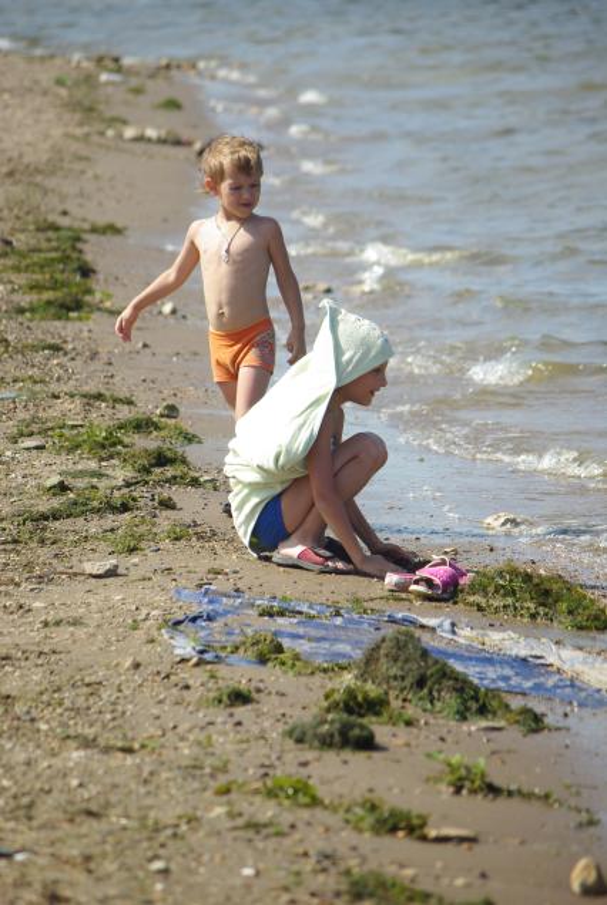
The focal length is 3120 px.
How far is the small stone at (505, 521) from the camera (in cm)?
1347.7
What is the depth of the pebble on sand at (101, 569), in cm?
1121.1
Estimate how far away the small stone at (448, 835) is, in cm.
747.3
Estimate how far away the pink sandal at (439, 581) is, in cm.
1118.0
